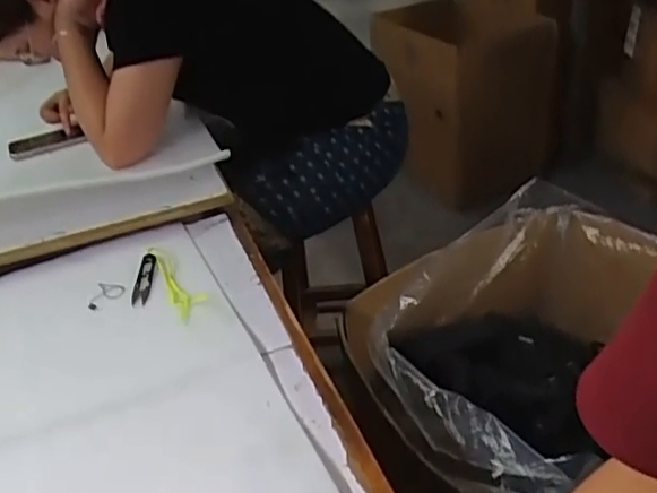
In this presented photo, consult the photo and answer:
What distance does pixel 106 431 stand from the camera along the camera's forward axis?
65.7 cm

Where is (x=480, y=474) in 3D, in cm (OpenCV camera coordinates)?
(19.0, 28.5, 84.2)

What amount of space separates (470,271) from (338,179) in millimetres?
290

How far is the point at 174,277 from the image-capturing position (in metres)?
0.91

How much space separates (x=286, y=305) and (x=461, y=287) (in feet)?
1.51

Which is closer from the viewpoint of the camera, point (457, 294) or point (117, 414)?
point (117, 414)

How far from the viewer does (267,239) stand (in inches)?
47.41

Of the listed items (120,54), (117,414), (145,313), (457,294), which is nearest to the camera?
(117,414)

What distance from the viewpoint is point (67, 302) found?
0.88m

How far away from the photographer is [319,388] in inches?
27.75

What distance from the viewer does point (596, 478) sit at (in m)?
0.40

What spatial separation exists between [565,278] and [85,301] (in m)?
0.82

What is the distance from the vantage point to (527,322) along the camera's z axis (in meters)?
1.22

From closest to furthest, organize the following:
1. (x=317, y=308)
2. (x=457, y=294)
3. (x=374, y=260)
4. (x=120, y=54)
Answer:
(x=457, y=294)
(x=120, y=54)
(x=374, y=260)
(x=317, y=308)

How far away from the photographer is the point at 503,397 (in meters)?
1.10

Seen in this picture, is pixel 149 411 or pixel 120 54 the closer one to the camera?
pixel 149 411

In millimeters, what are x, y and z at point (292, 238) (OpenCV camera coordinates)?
(-68, -16, 1265)

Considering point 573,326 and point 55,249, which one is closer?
point 55,249

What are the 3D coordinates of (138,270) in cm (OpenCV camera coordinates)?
(-25.8, 3.3, 90.8)

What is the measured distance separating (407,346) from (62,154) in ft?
2.21

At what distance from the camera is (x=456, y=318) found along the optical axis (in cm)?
121.3

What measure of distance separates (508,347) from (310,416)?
0.61 m

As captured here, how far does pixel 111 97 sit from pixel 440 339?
70.0 centimetres
